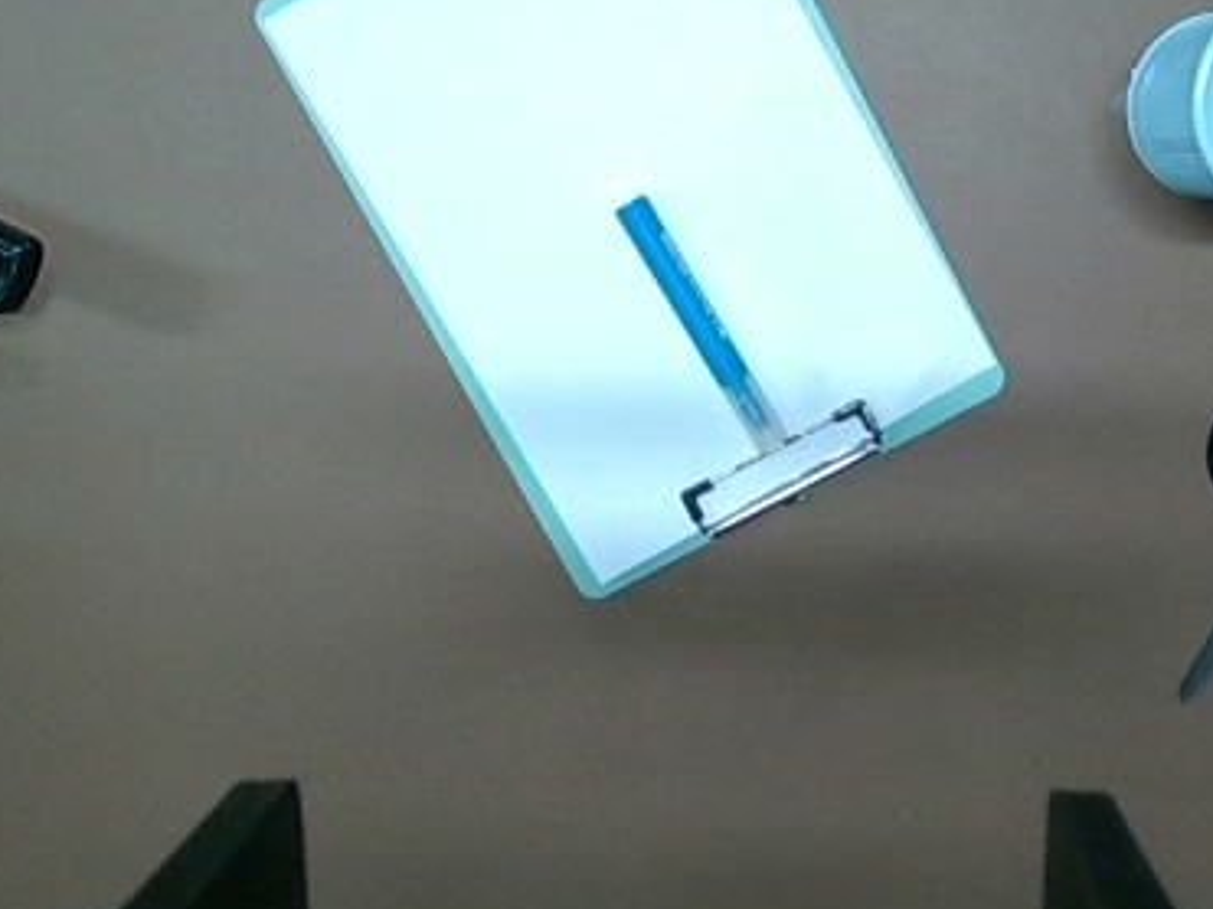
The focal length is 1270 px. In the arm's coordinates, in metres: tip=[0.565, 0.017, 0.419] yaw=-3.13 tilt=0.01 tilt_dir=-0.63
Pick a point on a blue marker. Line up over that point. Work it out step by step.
Blue marker: at (642, 223)
Spot straight below the gripper: (745, 394)
Gap right in the image ≈ -0.044 m
Gap up in the image ≈ 0.079 m
Image right, in the arm's axes = (cos(yaw), sin(yaw)) = (cos(-3.13), sin(-3.13)) = (-1.000, -0.012)
Image up, in the arm's axes = (-sin(yaw), cos(yaw)) = (0.012, -1.000)
Move = gap right * image right + gap up * image up = -0.044 * (-1.000, -0.012) + 0.079 * (0.012, -1.000) = (0.045, -0.078) m
Target = tip + move = (0.565, 0.017) + (0.045, -0.078) = (0.610, -0.061) m
Distance to move = sqrt(0.045^2 + (-0.078)^2) = 0.090 m
Lined up before the move (within 0.02 m)? 0.090 >= 0.02, so no
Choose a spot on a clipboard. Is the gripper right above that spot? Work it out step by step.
Clipboard: at (590, 31)
Spot straight below the gripper: (745, 394)
Gap right in the image ≈ -0.065 m
Gap up in the image ≈ 0.163 m
Image right, in the arm's axes = (cos(yaw), sin(yaw)) = (cos(-3.13), sin(-3.13)) = (-1.000, -0.012)
Image up, in the arm's axes = (-sin(yaw), cos(yaw)) = (0.012, -1.000)
Move = gap right * image right + gap up * image up = -0.065 * (-1.000, -0.012) + 0.163 * (0.012, -1.000) = (0.067, -0.162) m
Target = tip + move = (0.565, 0.017) + (0.067, -0.162) = (0.632, -0.145) m
Distance to move = sqrt(0.067^2 + (-0.162)^2) = 0.175 m
Lined up (within 0.02 m)? 0.175 >= 0.02, so no
